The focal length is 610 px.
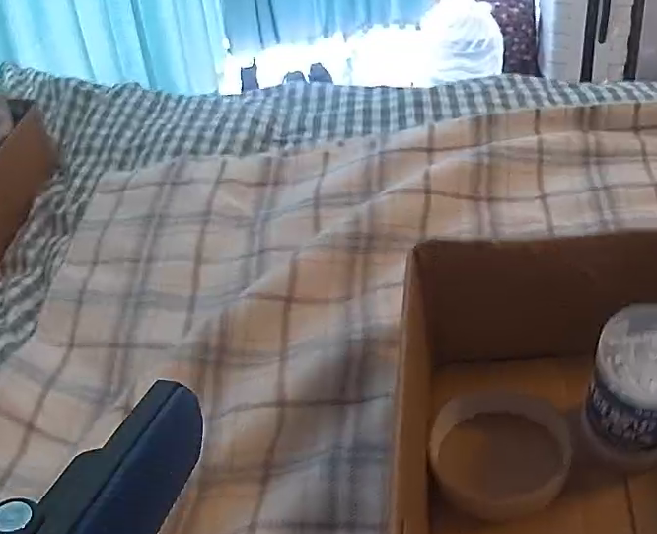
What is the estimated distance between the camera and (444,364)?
1.307ft

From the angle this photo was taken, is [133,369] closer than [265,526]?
No

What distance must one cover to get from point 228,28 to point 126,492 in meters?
2.433

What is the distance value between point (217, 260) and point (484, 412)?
252 millimetres

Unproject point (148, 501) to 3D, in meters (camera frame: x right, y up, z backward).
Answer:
(-0.030, -0.038, -0.091)

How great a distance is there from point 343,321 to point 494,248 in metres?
0.131

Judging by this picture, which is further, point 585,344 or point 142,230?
point 142,230

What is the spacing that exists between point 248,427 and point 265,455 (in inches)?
0.78

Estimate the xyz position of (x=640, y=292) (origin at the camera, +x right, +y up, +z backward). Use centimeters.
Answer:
(19.0, -1.8, -33.8)

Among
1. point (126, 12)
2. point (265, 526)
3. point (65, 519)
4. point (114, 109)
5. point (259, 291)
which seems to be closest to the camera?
point (65, 519)

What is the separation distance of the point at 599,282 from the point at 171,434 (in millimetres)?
303

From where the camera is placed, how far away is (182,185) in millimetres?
571

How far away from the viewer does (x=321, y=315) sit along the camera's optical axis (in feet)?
1.421

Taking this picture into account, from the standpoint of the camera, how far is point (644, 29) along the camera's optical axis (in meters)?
1.706

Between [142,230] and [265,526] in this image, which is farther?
[142,230]

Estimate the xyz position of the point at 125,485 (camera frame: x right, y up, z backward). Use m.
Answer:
(-0.032, -0.033, -0.086)

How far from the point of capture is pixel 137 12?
146.3cm

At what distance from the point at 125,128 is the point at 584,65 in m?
1.645

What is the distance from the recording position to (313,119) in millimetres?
642

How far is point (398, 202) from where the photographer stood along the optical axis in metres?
0.480

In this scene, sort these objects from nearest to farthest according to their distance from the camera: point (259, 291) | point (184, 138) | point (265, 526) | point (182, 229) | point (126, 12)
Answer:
1. point (265, 526)
2. point (259, 291)
3. point (182, 229)
4. point (184, 138)
5. point (126, 12)

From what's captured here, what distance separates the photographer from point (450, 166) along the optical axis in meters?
0.504

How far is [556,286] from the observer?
0.343 metres
